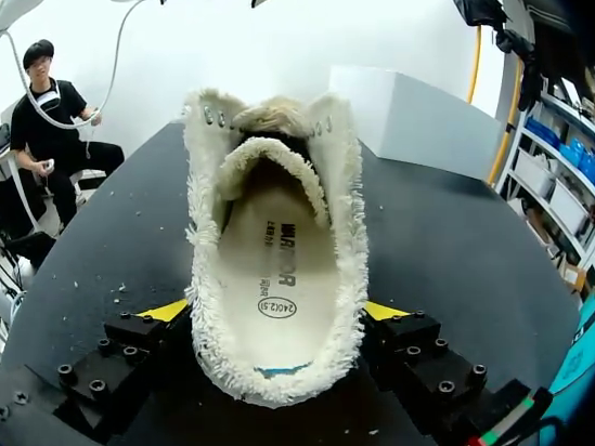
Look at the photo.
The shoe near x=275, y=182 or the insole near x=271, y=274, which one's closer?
The insole
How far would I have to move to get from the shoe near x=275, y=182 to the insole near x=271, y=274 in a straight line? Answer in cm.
7.0cm
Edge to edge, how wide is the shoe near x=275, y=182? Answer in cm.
7.1cm
